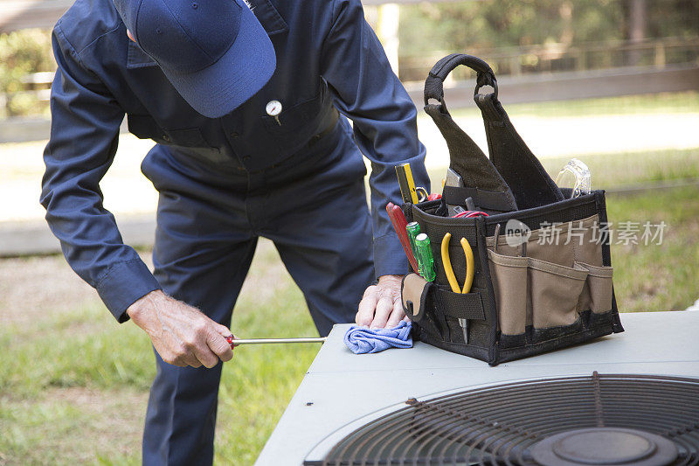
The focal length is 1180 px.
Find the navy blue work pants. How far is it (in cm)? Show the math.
Location: (225, 252)
Opposite edges: (144, 462), (341, 123)
Size in the image = √((341 − 144)² + (462 − 123)²) = 392 px
Physical size ≈ 80.7 cm
Distance = focal length × physical size ÷ size in the image = 1180 × 80.7 ÷ 392 = 242.9 cm
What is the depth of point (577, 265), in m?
1.700
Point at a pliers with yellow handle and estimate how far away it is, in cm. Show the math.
Location: (453, 277)
Opposite edges: (450, 233), (467, 344)
Size in the image = √((467 − 450)² + (344 − 233)²) = 112 px
Physical size ≈ 15.8 cm
Distance = focal length × physical size ÷ size in the image = 1180 × 15.8 ÷ 112 = 166.5 cm
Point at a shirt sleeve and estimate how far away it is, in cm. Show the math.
Location: (83, 178)
Opposite edges: (59, 24), (120, 320)
Size in the image = √((120 − 59)² + (320 − 24)²) = 302 px
Physical size ≈ 52.1 cm
Distance = focal length × physical size ÷ size in the image = 1180 × 52.1 ÷ 302 = 203.6 cm
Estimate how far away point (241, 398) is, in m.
3.241
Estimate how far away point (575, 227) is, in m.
1.689
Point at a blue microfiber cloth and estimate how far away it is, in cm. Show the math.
Location: (377, 338)
Opposite edges: (344, 341), (411, 337)
Size in the image = √((411 − 344)² + (341 − 337)²) = 67 px
Physical size ≈ 10.0 cm
Distance = focal length × physical size ÷ size in the image = 1180 × 10.0 ÷ 67 = 176.1 cm
